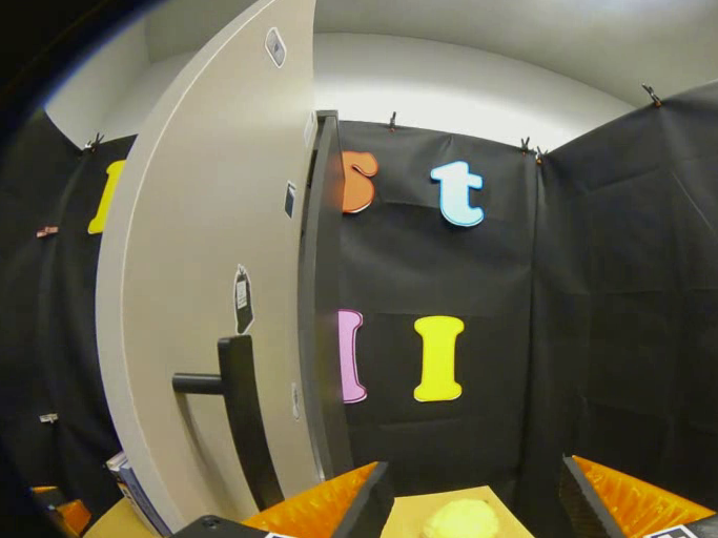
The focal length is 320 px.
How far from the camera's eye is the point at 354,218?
2.794ft

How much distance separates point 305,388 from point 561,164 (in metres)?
0.881

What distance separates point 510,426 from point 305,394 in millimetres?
690

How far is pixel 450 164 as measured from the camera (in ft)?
2.796

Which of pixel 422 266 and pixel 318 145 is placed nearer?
pixel 318 145

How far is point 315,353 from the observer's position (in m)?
0.396

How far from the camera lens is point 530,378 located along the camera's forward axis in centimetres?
74.2

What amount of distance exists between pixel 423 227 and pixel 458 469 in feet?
2.630

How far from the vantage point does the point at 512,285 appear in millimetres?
793

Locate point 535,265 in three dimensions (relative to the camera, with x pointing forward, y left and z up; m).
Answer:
(0.797, -0.487, 0.025)

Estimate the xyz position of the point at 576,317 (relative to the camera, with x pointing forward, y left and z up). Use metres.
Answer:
(0.615, -0.506, -0.117)

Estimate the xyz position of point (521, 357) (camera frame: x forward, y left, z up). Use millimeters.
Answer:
(759, -441, -273)

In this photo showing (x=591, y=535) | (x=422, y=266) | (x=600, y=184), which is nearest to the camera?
(x=591, y=535)

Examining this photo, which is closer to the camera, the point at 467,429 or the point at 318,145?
the point at 318,145

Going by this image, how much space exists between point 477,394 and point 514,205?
2.045ft

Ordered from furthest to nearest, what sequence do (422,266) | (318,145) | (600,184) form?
(422,266)
(600,184)
(318,145)

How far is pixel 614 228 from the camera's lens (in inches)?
20.89

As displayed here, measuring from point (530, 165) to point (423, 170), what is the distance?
33.6cm

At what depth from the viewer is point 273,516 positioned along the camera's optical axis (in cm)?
7.8

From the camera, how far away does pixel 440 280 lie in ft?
2.680

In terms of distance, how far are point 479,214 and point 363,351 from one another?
0.521 m

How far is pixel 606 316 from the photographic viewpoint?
1.720 ft

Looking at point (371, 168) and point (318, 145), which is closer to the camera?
point (318, 145)
